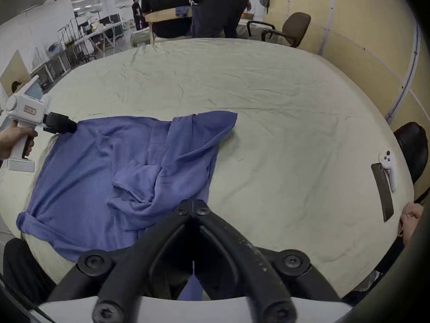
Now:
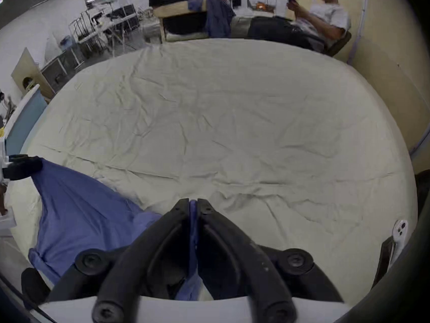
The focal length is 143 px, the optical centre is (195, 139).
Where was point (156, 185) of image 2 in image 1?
[162, 116]
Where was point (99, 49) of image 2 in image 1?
[84, 56]
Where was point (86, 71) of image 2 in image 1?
[82, 67]
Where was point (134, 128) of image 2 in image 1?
[140, 89]
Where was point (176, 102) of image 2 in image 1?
[172, 73]
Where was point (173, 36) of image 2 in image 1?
[160, 39]
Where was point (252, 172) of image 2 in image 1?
[233, 103]
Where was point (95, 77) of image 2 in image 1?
[95, 69]
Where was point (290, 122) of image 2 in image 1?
[259, 80]
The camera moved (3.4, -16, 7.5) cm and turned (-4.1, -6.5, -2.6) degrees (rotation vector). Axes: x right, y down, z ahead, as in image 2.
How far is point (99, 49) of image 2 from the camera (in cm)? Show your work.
Same point in image 1: (84, 56)
Lens distortion: too large to triangulate
Estimated depth ≈ 333.5 cm
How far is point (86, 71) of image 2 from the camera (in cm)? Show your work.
Same point in image 1: (82, 67)
Lens distortion: too large to triangulate
Estimated depth ≈ 74.8 cm
